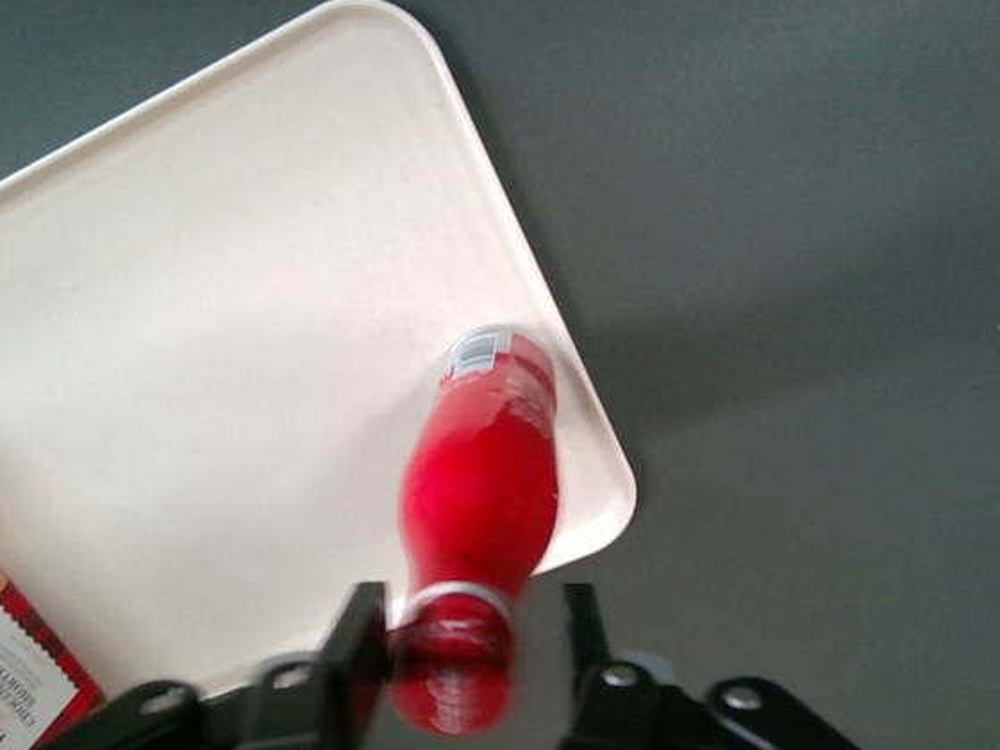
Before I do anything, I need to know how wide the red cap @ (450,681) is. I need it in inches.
~1.0in
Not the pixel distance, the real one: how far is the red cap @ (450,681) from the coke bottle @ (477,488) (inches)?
~2.2in
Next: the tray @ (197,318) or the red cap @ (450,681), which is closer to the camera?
the red cap
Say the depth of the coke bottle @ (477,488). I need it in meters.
~0.186m
